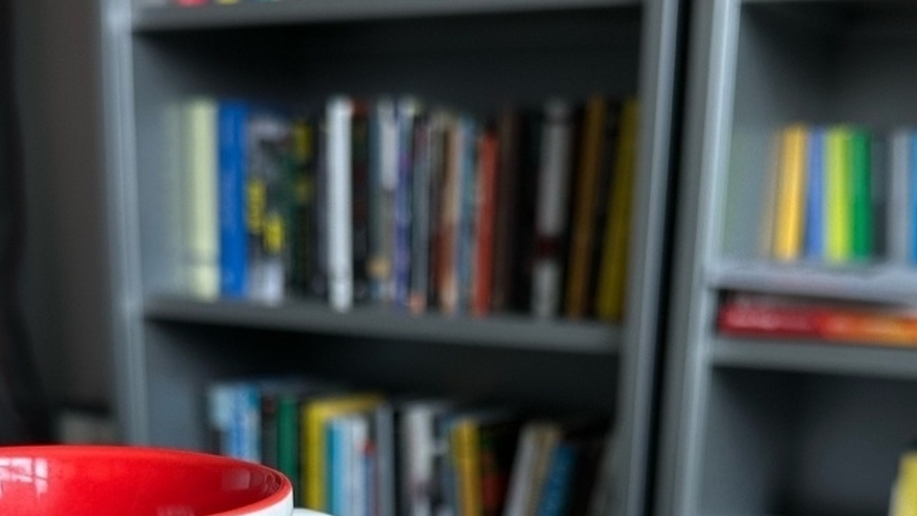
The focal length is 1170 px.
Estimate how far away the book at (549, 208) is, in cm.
141.4
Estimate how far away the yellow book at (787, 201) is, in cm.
136.9
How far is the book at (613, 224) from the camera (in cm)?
138.0
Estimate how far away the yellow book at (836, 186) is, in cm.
136.7
